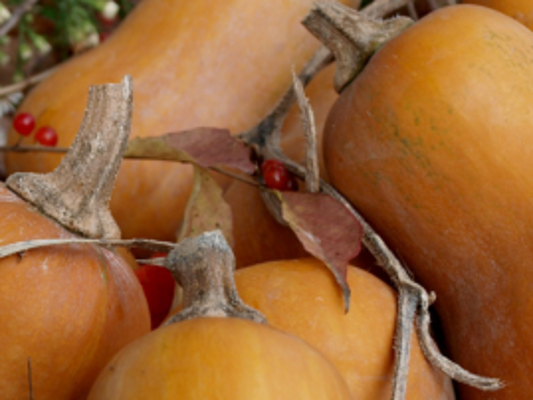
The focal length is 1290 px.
### How far back from the lens is the red leaf @ [323, 230]? Use m. Tell me briefly.
Looks like 0.412 m.

### How far back from the lens is point [496, 222]? Use m. Tell me briefly.
Roughly 0.415 m.

### depth from camera for point [516, 98]
Use m. Tell me briefly.
Point [516, 98] sits about 0.412 m away.

### What distance separates point [22, 305] from the camera? Use m. Tell me briefly.
Depth: 0.375 m.

### Please verify whether the lens is less than 0.5 m from point [375, 143].
Yes.

